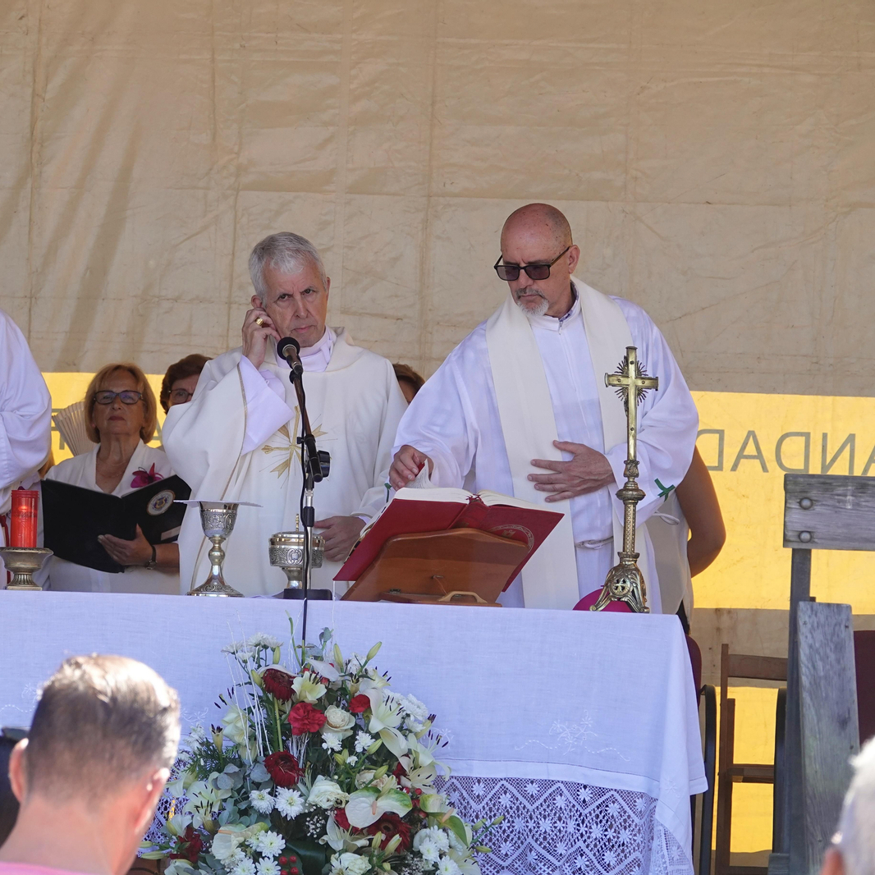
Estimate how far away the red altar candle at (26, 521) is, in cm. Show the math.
Endpoints: (24, 488), (22, 548)
Physical span: about 13.0 cm
Span in the image = sqrt((24 - 22)^2 + (548 - 488)^2) = 60 px
Focal length: about 5050 px
Depth = focal length * physical span / span in the image = 5050 * 13.0 / 60 = 1094.2 cm
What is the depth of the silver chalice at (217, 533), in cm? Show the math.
Endpoints: (218, 501), (215, 596)
Physical span: about 20.9 cm
Span in the image = sqrt((218 - 215)^2 + (596 - 501)^2) = 95 px
Depth = focal length * physical span / span in the image = 5050 * 20.9 / 95 = 1111.0 cm
